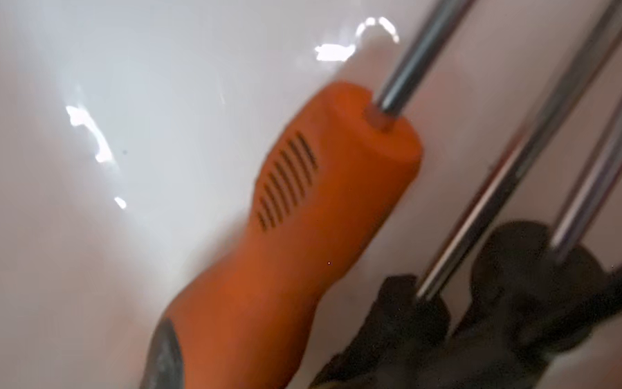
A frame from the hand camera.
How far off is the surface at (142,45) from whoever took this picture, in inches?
3.5 inches.
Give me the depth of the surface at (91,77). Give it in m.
0.094 meters.
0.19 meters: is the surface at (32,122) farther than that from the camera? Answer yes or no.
No.
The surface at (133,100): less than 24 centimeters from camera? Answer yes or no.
Yes.
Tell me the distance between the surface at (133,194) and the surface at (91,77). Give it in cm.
2.2 centimeters.
